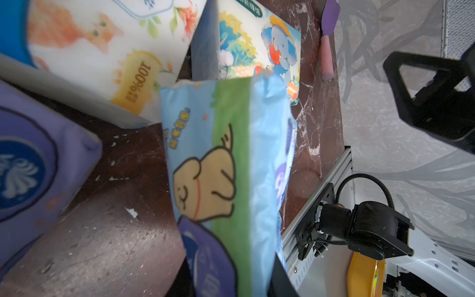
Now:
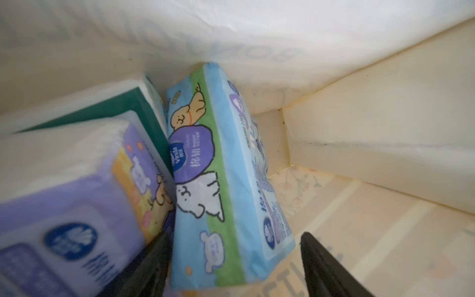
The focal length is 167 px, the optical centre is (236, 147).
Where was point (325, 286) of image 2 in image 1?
on the gripper
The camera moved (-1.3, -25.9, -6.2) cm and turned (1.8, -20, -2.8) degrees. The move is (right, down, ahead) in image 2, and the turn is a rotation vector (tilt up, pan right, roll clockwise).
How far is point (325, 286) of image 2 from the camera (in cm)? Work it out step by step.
In image 1: it moves with the camera, so can't triangulate
Depth by eye ≈ 7.0 cm
